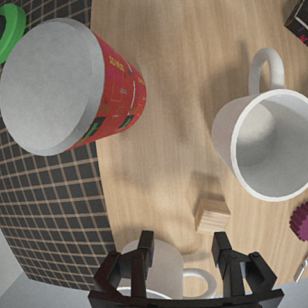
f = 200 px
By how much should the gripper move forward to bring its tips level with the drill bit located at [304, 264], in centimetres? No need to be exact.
5 cm forward.

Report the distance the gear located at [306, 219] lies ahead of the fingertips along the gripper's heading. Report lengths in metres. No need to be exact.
The gear located at [306, 219]: 0.04 m.

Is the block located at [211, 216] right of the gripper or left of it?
Right, as far as I can tell.

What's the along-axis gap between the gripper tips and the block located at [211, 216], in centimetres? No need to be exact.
The block located at [211, 216]: 4 cm.

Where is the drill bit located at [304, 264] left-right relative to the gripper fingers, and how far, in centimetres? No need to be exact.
19 cm right, roughly.

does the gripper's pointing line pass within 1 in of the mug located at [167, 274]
no

